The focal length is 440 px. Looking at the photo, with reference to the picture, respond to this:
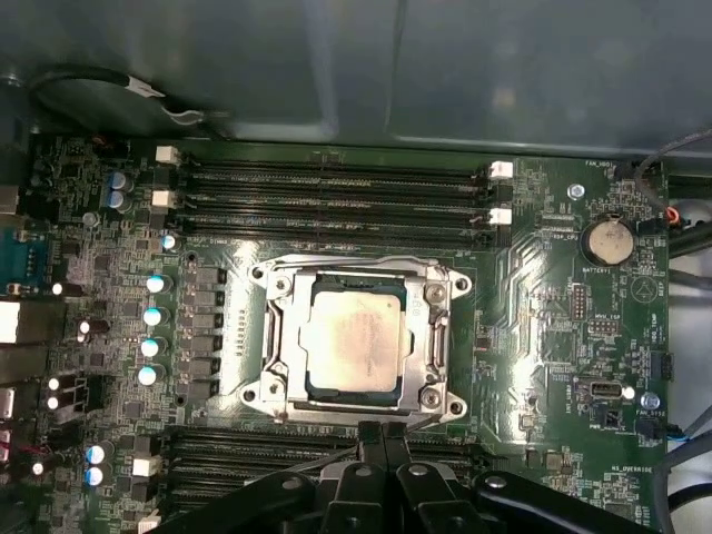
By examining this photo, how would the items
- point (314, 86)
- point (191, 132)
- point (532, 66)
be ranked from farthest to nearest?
point (191, 132)
point (314, 86)
point (532, 66)

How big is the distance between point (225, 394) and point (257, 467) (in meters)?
0.036

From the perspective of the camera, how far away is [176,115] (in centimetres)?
18.6

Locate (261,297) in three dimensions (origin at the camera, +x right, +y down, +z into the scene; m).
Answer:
(-0.042, 0.012, 0.204)

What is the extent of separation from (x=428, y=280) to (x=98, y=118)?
0.164 meters

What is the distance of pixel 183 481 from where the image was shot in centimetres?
19.5

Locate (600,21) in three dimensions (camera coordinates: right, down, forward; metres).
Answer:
(0.063, -0.064, 0.111)

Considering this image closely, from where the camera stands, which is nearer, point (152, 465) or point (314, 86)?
point (314, 86)

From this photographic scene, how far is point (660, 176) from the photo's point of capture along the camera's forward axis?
20.5cm

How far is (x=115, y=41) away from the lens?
140 mm

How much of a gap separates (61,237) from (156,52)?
0.111m

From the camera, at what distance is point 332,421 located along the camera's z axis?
0.197 meters

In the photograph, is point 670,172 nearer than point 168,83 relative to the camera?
No

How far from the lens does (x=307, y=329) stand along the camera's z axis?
0.197 meters

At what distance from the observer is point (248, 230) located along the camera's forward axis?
0.676 feet

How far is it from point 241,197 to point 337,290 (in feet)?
0.207

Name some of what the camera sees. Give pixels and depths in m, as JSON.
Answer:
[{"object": "round coin battery", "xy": [609, 239], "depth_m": 0.198}, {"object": "motherboard", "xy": [535, 289], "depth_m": 0.202}, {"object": "cpu cover", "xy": [428, 334], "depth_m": 0.195}]

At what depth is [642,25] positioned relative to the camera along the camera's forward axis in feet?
0.361
